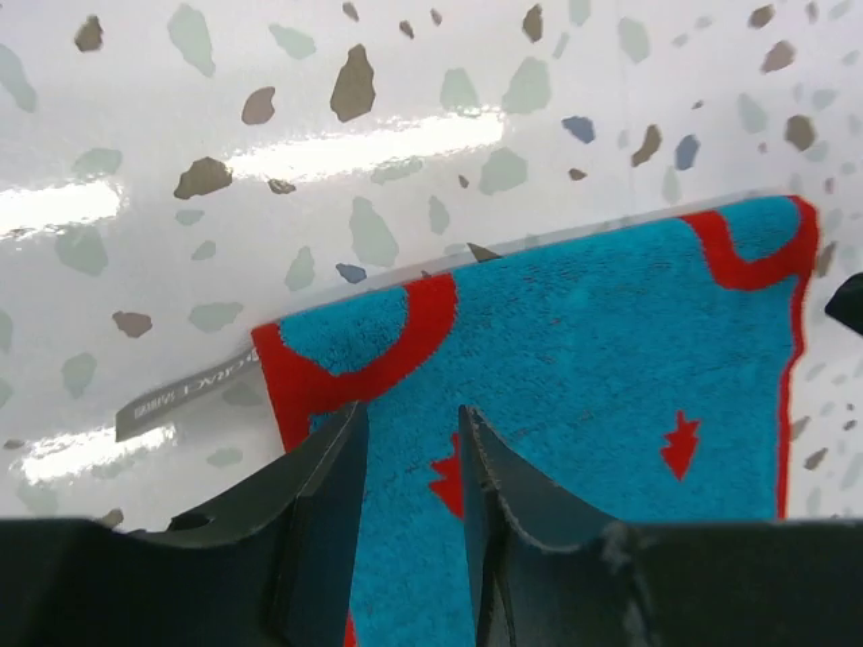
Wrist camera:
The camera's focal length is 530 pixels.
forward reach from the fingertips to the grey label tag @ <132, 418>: 1.4 cm
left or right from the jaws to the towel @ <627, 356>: Right
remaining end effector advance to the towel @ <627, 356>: 6.6 cm
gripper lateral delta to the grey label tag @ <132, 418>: 9.5 cm left
